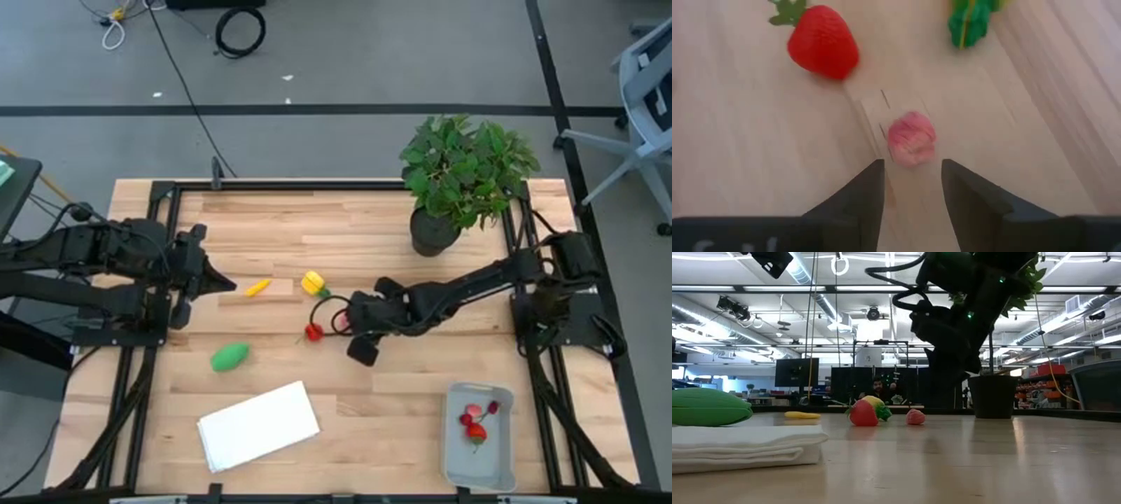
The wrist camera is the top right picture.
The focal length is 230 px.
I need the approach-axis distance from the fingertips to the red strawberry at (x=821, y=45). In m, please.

0.046

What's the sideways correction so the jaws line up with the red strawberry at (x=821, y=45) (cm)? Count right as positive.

-5.3

